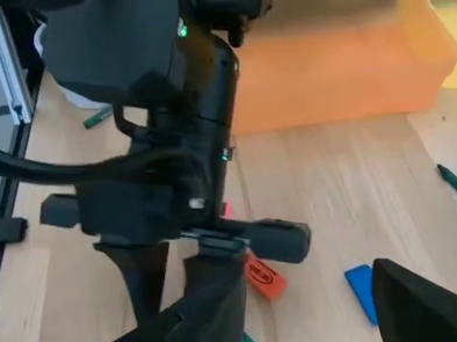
If the robot shifts sideways to the camera's right, does it go toward or away from the blue eraser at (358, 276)?
A: toward
B: away from
A
Which edge of the photo, left or right, is the blue eraser farther from?
A: left
B: right
A
